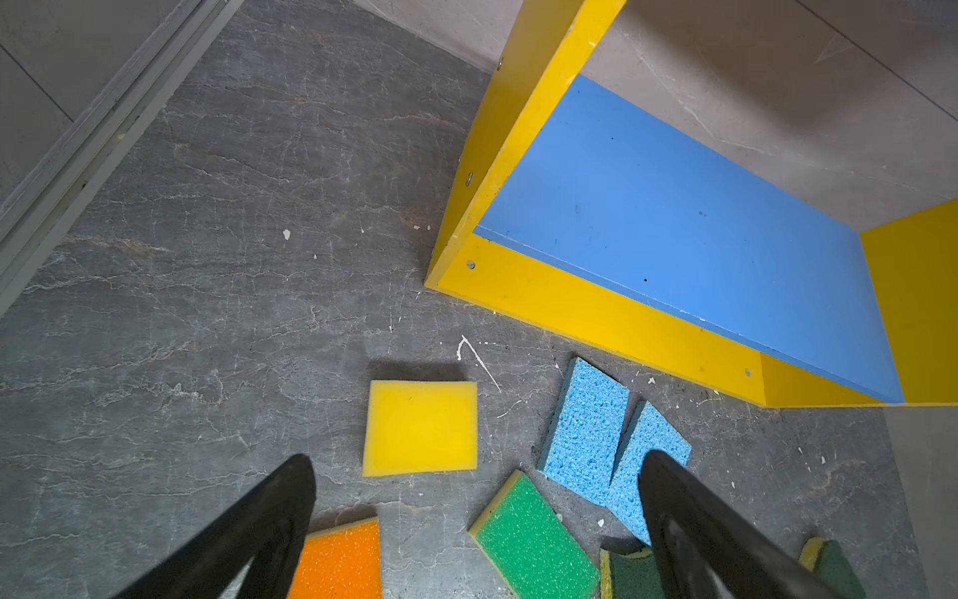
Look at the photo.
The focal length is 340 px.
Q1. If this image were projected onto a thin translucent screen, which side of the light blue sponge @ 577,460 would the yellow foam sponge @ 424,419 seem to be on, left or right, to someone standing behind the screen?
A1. right

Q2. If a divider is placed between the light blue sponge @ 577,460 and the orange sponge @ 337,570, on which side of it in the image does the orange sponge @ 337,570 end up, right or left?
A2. left

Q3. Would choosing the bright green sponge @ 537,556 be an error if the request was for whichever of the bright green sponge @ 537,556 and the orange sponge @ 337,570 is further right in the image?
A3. no

